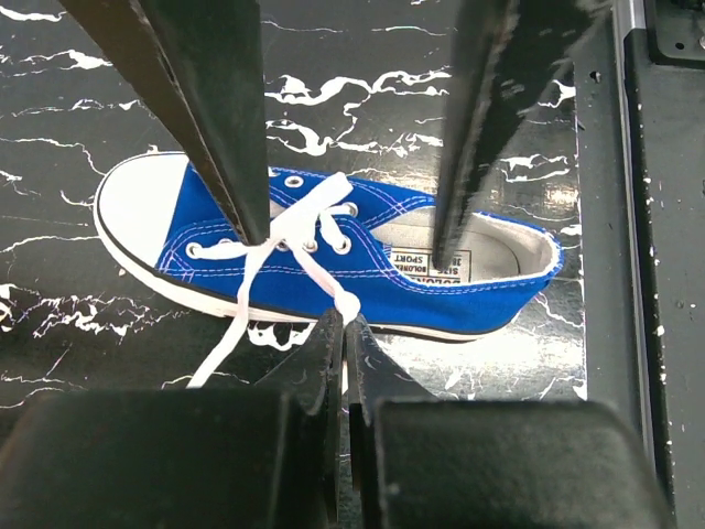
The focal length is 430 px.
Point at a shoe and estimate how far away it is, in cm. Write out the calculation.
Pixel: (160, 223)
Edge pixels: (97, 228), (546, 285)
Size in pixels = √((546 - 97)² + (285 - 228)²) = 453 px
Physical size ≈ 23.8 cm
Distance from the camera = focal length · physical size / size in pixels = 430 · 23.8 / 453 = 22.6 cm
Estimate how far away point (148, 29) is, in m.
0.07
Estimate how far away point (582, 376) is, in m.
0.25
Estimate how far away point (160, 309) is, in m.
0.26
